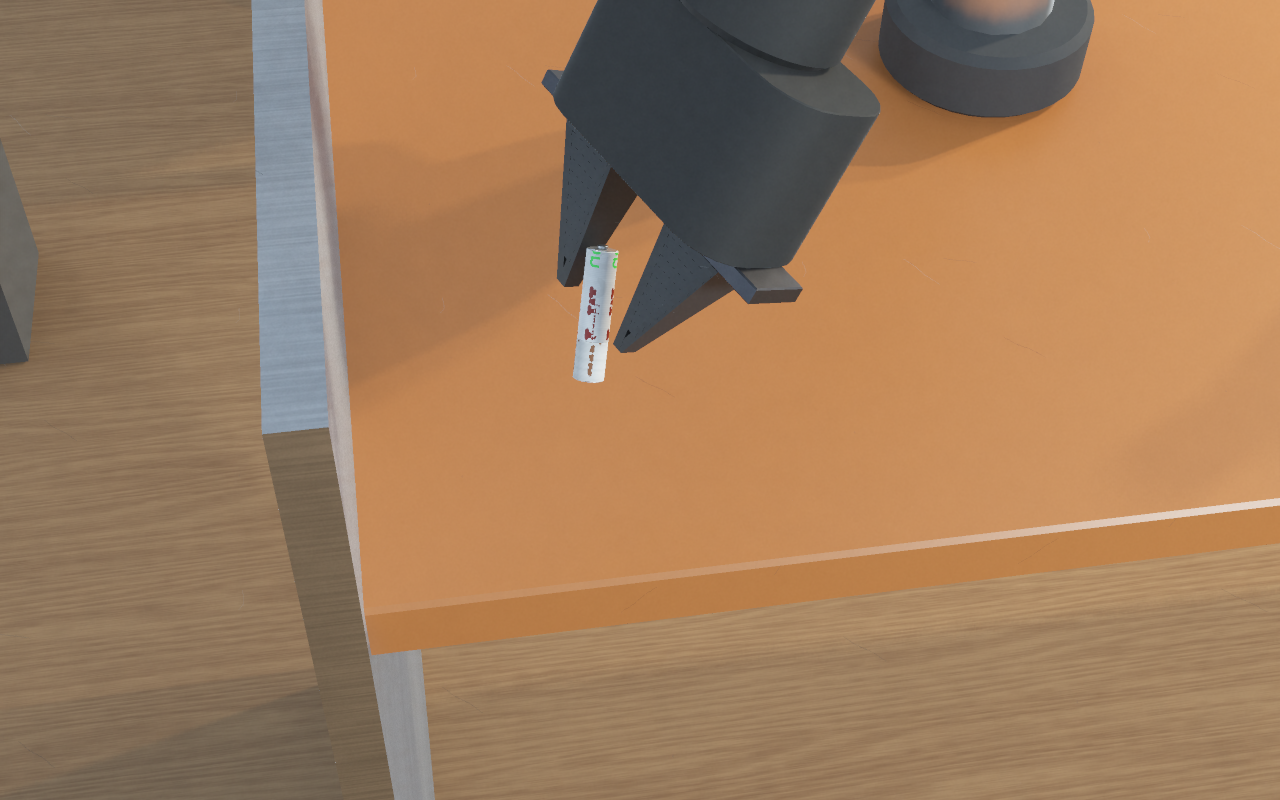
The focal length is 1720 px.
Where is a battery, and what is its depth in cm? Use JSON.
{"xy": [595, 314], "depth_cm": 56.4}
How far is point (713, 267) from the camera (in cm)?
51.6
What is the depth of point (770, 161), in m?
0.488
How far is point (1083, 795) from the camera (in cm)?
149.6
